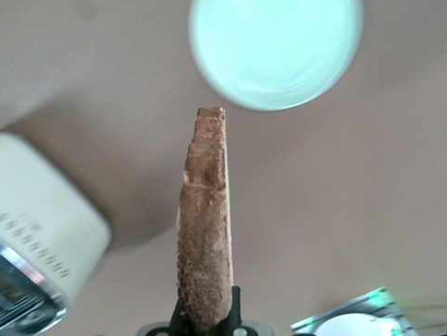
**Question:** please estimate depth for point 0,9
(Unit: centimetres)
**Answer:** The camera is 47.6 cm from point 0,9.

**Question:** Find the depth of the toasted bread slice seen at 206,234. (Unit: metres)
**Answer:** The depth is 0.125 m.

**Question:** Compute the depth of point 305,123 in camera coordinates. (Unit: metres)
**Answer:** Roughly 0.509 m.

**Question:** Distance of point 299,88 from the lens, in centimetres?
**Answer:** Estimated at 47.4 cm.

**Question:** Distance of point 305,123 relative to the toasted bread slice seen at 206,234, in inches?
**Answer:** They're about 16.2 in apart.

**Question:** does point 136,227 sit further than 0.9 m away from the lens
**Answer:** No.

